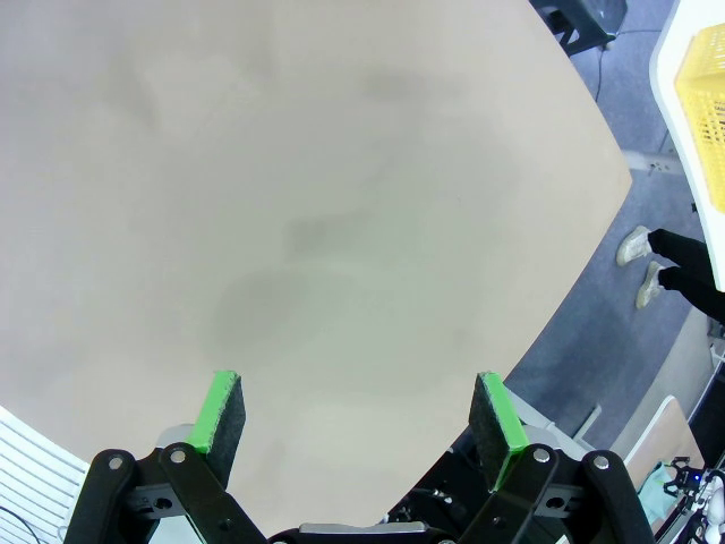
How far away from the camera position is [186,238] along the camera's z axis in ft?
0.897

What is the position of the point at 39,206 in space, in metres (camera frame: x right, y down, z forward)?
(-0.234, -0.053, 0.225)

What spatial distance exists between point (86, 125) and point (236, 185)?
122mm

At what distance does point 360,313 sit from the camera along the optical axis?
33.8cm

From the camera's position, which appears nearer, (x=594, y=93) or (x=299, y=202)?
(x=299, y=202)

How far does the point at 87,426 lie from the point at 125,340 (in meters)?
0.093

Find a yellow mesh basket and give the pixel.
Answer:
(708, 102)

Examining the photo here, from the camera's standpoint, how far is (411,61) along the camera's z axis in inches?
11.69

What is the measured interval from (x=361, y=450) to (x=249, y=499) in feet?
0.399

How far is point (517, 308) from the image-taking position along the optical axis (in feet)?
1.316

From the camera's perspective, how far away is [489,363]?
15.99 inches

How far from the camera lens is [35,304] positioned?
23.9 centimetres

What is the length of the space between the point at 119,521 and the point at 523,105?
40.7 centimetres

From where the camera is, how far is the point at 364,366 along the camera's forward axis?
353 mm

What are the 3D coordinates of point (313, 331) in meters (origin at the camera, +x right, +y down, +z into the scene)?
(-0.042, 0.041, 0.327)

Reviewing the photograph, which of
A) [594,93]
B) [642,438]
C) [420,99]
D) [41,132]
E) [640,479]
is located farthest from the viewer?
[594,93]

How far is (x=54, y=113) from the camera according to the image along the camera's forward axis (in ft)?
0.696

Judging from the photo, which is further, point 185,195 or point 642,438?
point 642,438
